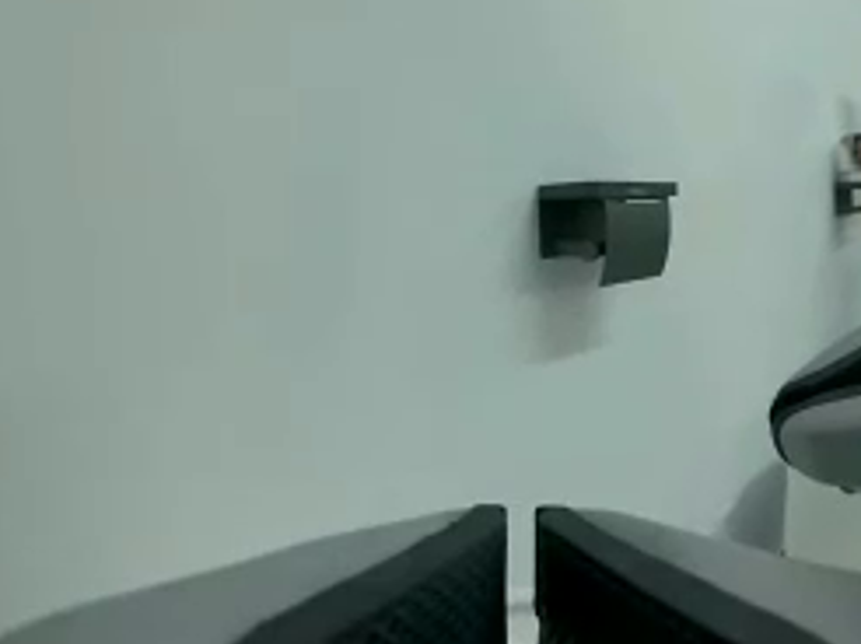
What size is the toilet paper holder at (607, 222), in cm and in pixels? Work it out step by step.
Actual span ≈ 17.9 cm
Edge pixels: (537, 234), (670, 234)
Span in the image = 670 - 537 = 133 px
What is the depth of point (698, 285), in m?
0.94
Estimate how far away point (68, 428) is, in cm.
37.9
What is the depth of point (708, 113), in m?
0.95
